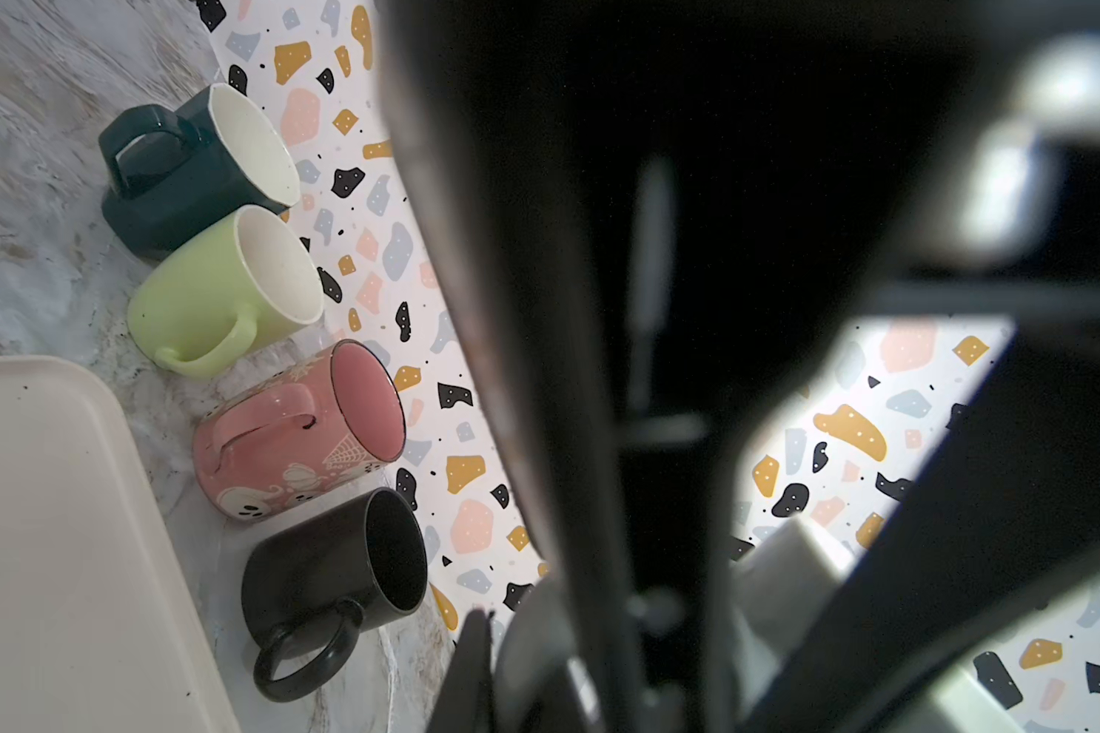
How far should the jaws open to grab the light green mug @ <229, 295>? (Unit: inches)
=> 3.2
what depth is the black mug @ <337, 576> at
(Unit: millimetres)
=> 313
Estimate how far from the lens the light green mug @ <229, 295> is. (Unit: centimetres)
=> 30.1
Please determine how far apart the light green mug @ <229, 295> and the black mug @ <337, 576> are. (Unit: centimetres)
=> 17.5
